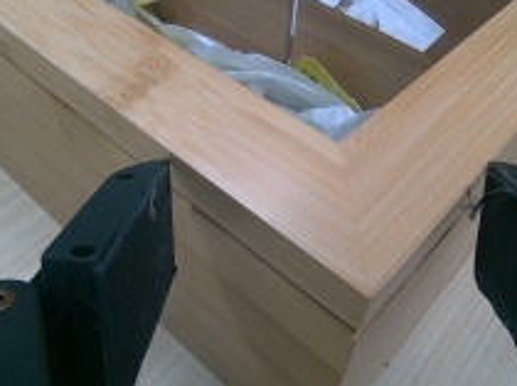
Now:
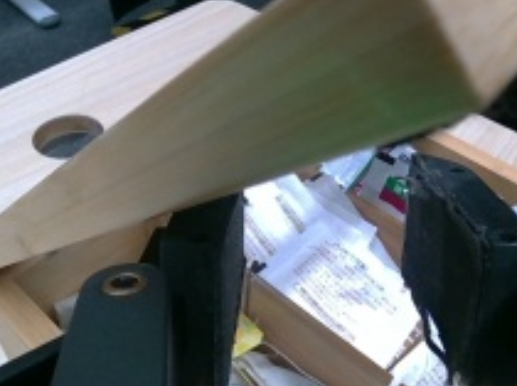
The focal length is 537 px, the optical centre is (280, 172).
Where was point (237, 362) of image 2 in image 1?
[131, 14]
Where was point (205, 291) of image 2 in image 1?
on the gripper
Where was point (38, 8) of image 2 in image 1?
out of view
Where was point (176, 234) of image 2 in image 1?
on the gripper
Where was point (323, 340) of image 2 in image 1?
out of view
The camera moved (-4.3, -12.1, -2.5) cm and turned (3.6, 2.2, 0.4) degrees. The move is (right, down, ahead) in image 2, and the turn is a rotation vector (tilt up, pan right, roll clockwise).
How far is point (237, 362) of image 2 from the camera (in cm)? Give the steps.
Same point in image 1: (131, 14)
Lens distortion: small
Corrected for the turn = (131, 14) rotated by (-3.6, -2.2, -0.4) degrees = (110, 50)
Parallax in y = 50 − 362 = -312 px
Pixels from centre = 50 − 172 = -122 px
Depth = (focal length × move down − pixels from centre × move ahead) ÷ parallax = (537 × (-12.1) − (-122) × (-2.5)) ÷ (-312) = (-6497.7 − 305) ÷ (-312) = -6802.7 ÷ (-312) = 21.8 cm
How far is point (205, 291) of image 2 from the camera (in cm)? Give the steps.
Same point in image 1: it moves with the camera, so can't triangulate
Estimated depth ≈ 7.7 cm
